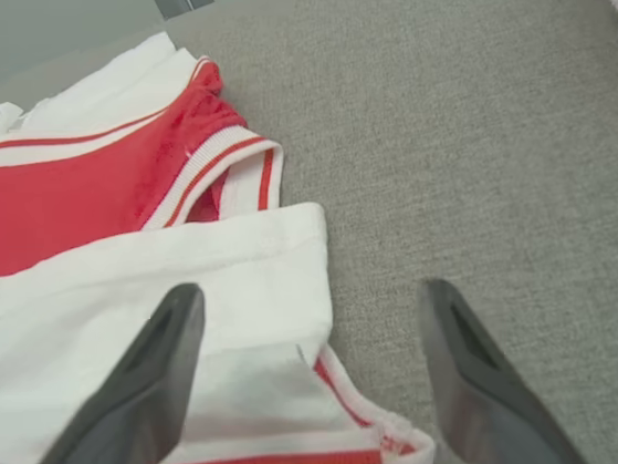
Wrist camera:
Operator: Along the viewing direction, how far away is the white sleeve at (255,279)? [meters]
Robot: 0.174 meters.
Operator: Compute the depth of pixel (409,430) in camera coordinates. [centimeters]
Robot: 13.6 centimeters.
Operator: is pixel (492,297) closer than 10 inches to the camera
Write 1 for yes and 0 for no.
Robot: 1
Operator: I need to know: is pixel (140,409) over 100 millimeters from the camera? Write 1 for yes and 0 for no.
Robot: 0
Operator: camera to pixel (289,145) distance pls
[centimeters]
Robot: 22.7 centimeters.
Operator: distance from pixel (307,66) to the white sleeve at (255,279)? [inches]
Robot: 5.3 inches.
